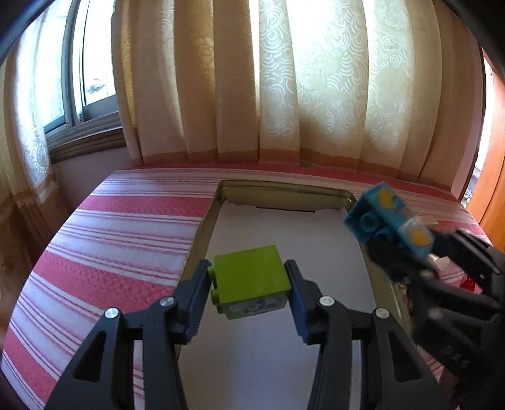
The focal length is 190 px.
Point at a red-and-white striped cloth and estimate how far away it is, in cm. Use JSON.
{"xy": [120, 251], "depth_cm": 22.2}
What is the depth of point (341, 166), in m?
0.431
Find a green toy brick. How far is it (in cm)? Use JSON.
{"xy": [251, 282], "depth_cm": 9.7}
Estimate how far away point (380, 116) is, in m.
0.336
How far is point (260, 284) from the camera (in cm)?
9.6
